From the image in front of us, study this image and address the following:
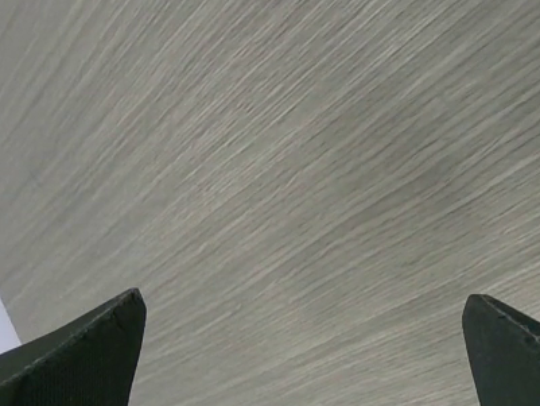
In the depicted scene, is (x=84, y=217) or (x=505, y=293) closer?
(x=505, y=293)

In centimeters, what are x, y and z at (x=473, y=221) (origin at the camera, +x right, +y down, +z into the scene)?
(8.3, 0.7, 20.8)

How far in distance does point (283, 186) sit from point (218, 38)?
8.2cm

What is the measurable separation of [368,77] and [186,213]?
0.133 m

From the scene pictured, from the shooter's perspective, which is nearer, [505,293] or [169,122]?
[505,293]

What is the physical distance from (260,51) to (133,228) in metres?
0.140

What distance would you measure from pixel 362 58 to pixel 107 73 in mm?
170

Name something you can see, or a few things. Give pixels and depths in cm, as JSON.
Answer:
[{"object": "grey wood-grain tabletop", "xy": [292, 154], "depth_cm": 25.7}]

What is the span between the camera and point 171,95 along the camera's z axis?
300 mm

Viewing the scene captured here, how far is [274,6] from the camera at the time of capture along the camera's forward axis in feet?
0.828

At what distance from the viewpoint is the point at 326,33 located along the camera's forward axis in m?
0.237

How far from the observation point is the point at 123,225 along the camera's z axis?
341mm

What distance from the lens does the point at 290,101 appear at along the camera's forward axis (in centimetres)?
25.4

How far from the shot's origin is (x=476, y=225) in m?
0.208

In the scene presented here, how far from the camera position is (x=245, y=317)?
0.290 metres

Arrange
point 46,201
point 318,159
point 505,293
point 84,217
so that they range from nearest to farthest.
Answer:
point 505,293 → point 318,159 → point 84,217 → point 46,201

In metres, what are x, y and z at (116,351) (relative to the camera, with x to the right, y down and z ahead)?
(-0.037, 0.036, 0.128)

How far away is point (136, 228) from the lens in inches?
13.14
